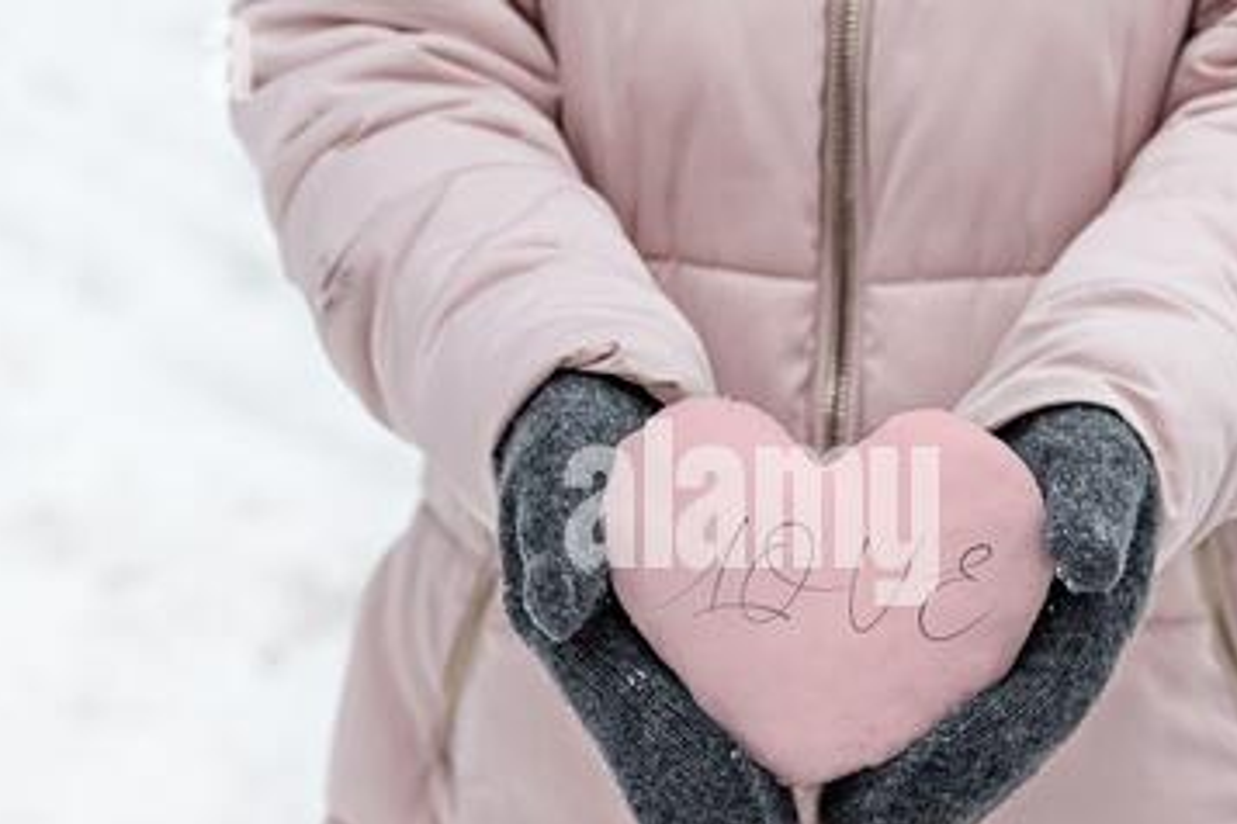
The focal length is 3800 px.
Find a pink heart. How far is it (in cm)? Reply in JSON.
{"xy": [826, 576], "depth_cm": 134.7}
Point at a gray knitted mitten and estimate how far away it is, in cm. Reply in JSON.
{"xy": [621, 673], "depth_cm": 134.2}
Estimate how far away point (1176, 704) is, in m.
1.576
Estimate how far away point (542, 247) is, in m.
1.437
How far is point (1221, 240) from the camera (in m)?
1.422
